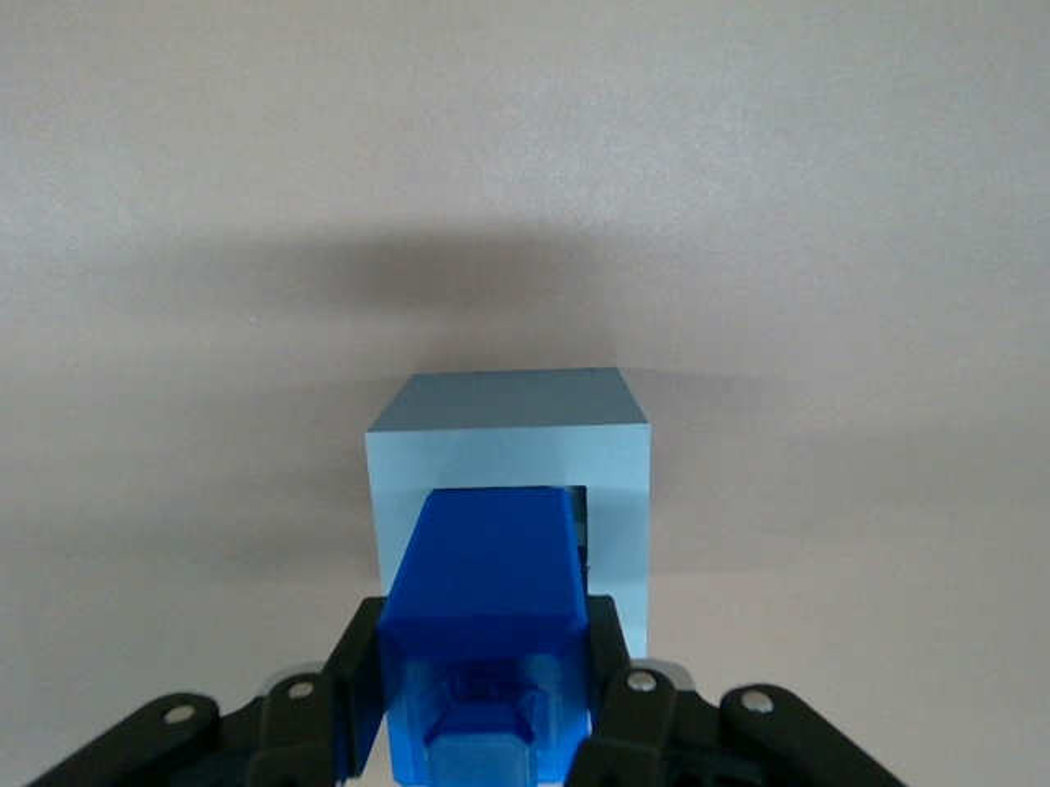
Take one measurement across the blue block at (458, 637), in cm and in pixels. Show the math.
Actual span ≈ 4.2 cm
Endpoints: (379, 637), (584, 637)
Span in pixels = 584 - 379 = 205 px
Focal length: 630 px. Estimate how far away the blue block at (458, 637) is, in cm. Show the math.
Depth = focal length * actual span / span in pixels = 630 * 4.2 / 205 = 12.9 cm
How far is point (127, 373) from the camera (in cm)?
27.4
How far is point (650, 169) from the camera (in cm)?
25.3
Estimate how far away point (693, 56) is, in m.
0.24
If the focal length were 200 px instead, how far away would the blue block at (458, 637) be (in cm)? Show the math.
Depth = focal length * actual span / span in pixels = 200 * 4.2 / 205 = 4.1 cm
